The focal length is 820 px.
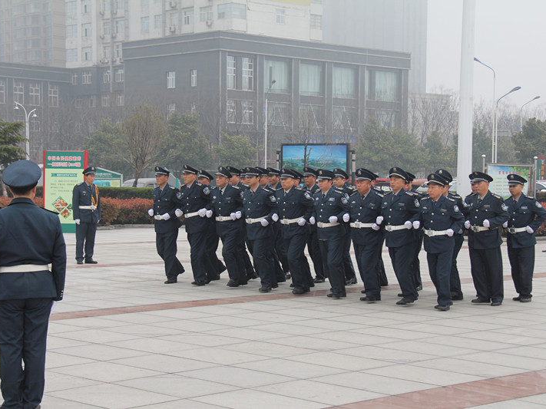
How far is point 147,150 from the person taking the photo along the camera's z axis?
40548 millimetres

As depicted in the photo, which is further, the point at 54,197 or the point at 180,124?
the point at 180,124

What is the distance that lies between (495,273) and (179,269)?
16.5 feet

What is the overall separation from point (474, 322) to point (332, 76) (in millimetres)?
67447

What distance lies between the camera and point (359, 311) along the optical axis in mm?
10510

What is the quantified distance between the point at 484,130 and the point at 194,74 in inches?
984

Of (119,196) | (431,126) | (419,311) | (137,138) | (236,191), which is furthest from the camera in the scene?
(431,126)

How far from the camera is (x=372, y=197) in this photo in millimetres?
11324

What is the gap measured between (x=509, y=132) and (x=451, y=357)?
206 ft

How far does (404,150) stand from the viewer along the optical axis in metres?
62.3

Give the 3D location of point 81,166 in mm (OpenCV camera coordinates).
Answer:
(-5404, -1063, 23128)

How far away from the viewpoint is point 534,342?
27.7 ft

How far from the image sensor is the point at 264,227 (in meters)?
12.3

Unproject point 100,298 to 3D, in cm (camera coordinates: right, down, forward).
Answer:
(-238, 130, 1127)

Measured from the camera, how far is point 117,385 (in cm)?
650

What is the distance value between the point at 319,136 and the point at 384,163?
597cm

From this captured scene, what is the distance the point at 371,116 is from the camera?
223 feet

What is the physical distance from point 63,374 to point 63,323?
2500mm

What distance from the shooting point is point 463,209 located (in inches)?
444

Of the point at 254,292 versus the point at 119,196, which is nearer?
the point at 254,292

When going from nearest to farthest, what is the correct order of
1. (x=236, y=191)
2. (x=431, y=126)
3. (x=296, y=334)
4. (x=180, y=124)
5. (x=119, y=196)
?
(x=296, y=334) < (x=236, y=191) < (x=119, y=196) < (x=180, y=124) < (x=431, y=126)

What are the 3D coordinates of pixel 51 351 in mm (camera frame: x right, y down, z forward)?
(-2094, 1396, 7749)

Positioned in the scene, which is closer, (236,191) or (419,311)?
(419,311)
